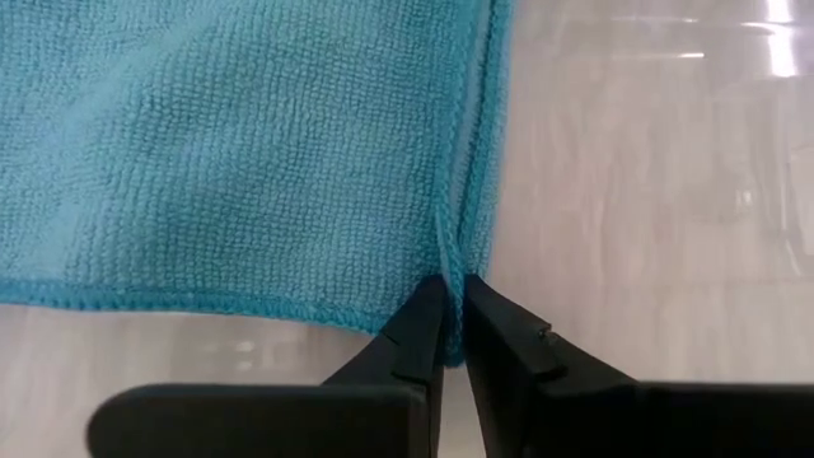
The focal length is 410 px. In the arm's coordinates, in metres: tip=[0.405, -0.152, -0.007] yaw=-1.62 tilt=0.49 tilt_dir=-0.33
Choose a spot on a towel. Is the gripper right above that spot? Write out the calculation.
Towel: pixel (249, 140)
Going straight down, the gripper lands at: (447, 305)
Error right in the picture ≈ -0.053 m
Error up in the picture ≈ 0.042 m
Picture right, in the arm's axes = (cos(yaw), sin(yaw)) = (cos(-1.62), sin(-1.62)) = (-0.049, -0.999)
Picture up, in the arm's axes = (-sin(yaw), cos(yaw)) = (0.999, -0.049)
Move = error right * picture right + error up * picture up = -0.053 * (-0.049, -0.999) + 0.042 * (0.999, -0.049) = (0.045, 0.051) m
Goal = tip + move = (0.405, -0.152) + (0.045, 0.051) = (0.450, -0.101) m
Distance to move = sqrt(0.045^2 + 0.051^2) = 0.068 m
Lined up (within 0.02 m)? 0.068 >= 0.02, so no
